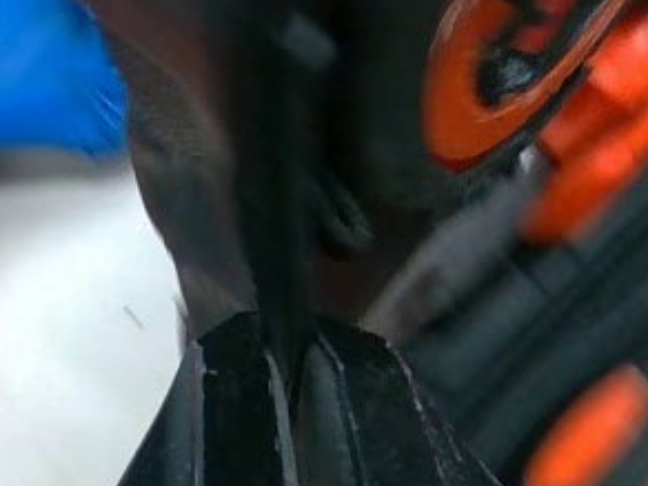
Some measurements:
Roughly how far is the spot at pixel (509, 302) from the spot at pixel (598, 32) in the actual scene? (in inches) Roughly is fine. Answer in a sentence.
As the crow flies, the spot at pixel (509, 302) to the spot at pixel (598, 32) is 2 in.
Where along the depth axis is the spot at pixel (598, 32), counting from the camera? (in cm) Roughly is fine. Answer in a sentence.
Along the camera's viewing axis, the spot at pixel (598, 32) is 11 cm out.
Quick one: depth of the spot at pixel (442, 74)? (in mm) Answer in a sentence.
In camera coordinates, the spot at pixel (442, 74) has a depth of 85 mm.
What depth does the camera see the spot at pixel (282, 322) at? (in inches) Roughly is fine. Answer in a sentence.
The estimated depth of the spot at pixel (282, 322) from the camera is 3 in.
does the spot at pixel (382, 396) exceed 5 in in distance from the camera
No
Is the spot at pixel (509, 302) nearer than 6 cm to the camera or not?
No
